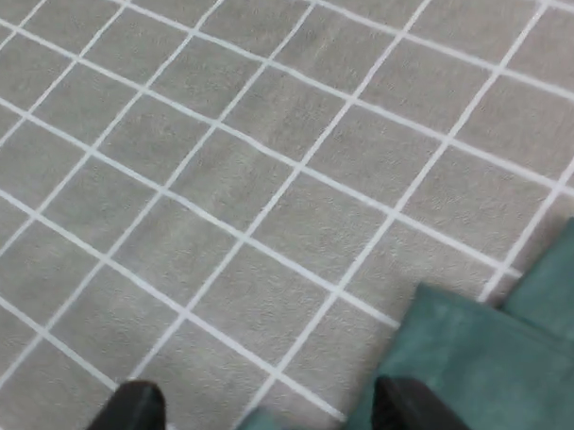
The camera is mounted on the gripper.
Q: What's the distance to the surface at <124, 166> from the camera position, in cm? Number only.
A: 40.0
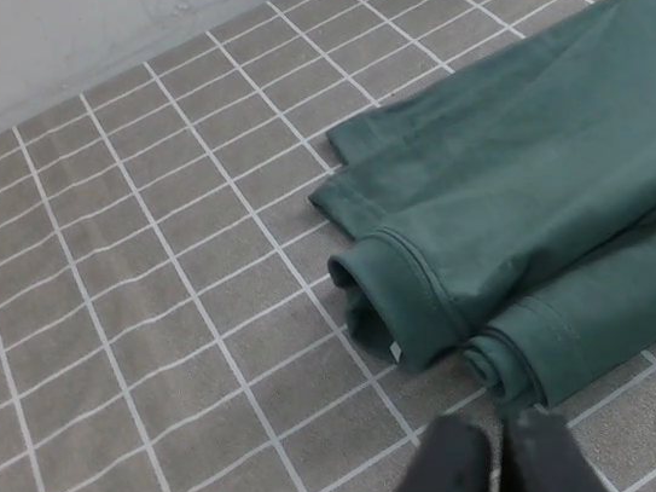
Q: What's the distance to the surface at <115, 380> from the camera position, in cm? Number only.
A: 53.6
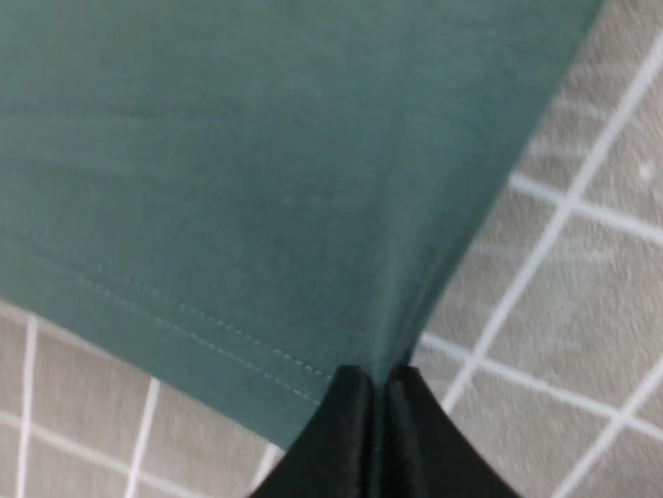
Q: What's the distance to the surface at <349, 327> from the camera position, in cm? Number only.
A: 15.7
